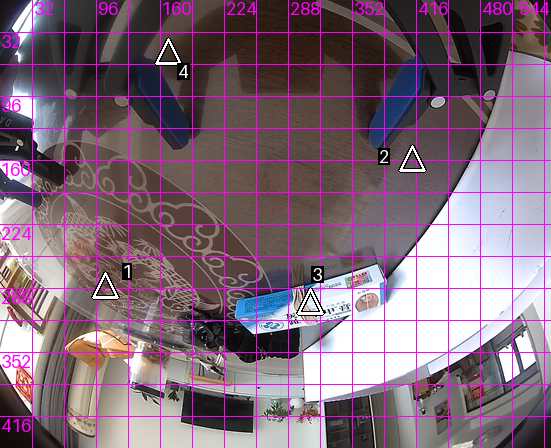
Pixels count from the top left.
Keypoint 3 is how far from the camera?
7.1 in
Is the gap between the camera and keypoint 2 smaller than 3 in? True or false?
false
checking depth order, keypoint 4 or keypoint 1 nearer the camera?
keypoint 4
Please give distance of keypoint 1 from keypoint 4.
12.1 in
